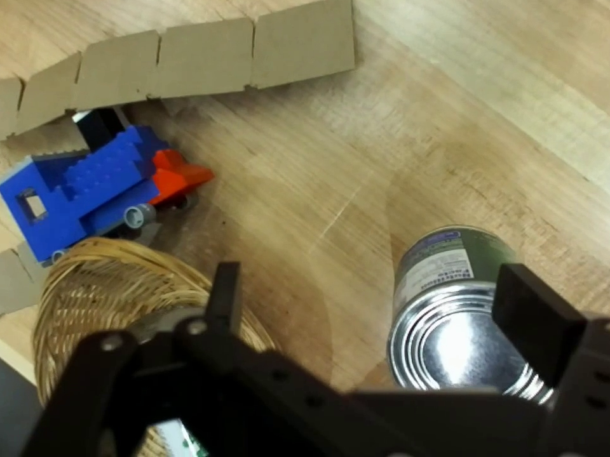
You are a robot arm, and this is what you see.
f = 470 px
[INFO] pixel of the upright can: (448,324)
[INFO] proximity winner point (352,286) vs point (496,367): Point (496,367)
